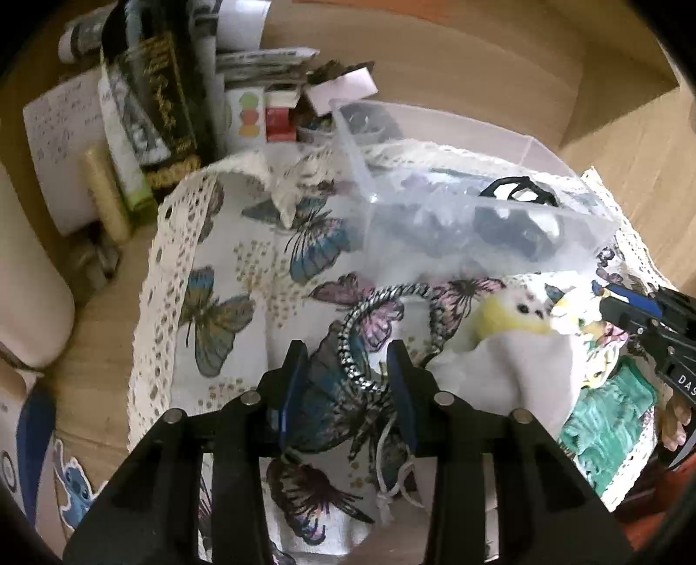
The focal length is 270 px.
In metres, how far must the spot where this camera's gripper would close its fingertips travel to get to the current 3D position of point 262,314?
0.051

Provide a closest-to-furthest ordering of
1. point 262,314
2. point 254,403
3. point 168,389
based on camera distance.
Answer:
point 254,403, point 168,389, point 262,314

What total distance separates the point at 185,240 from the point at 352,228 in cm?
12.2

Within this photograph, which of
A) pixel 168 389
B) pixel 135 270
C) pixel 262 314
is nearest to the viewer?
pixel 168 389

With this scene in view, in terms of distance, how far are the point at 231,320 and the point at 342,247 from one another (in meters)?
0.088

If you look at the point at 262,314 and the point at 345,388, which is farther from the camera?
the point at 262,314

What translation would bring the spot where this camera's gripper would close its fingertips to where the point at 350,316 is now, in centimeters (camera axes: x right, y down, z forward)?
(0.2, -1.5, 1.6)

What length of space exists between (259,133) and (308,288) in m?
0.166

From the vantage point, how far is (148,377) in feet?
0.338

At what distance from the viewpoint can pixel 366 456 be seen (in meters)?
0.100

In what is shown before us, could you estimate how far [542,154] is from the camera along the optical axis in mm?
230

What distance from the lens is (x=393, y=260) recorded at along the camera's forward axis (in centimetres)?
14.8

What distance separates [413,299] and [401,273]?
0.017 m

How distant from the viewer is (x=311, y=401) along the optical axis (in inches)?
4.50

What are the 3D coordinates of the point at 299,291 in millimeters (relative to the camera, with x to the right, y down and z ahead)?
(-28, 6, 155)

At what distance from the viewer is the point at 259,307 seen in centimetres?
14.4

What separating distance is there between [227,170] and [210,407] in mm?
137

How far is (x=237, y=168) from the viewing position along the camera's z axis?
148 millimetres

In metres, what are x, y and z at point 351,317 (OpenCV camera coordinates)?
(0.002, 0.020, 0.146)

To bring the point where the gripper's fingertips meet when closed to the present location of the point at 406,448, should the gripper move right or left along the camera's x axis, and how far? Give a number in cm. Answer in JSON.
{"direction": "right", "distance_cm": 2.7}

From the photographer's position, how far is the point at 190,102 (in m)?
0.132

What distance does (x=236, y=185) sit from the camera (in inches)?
7.62

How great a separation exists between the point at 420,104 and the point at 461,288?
0.298 metres

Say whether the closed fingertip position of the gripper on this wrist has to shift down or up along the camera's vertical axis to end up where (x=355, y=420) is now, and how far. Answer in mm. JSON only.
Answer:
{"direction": "down", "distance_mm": 29}

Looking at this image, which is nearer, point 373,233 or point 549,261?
point 373,233

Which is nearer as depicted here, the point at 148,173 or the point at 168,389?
the point at 168,389

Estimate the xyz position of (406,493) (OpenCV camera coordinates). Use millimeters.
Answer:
(26, 94, 88)
